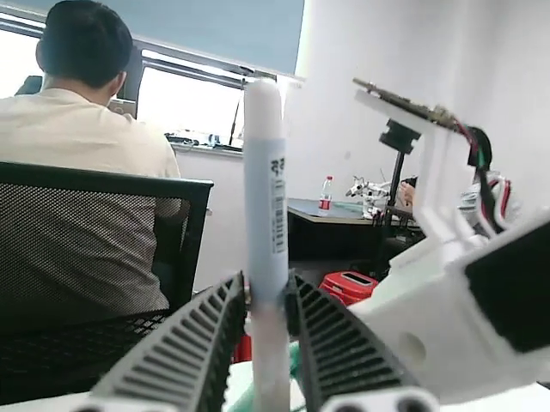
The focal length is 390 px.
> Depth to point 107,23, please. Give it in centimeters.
Around 85.1 centimetres
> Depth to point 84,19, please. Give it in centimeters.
Around 82.2 centimetres
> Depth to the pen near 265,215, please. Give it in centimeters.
Around 11.9 centimetres
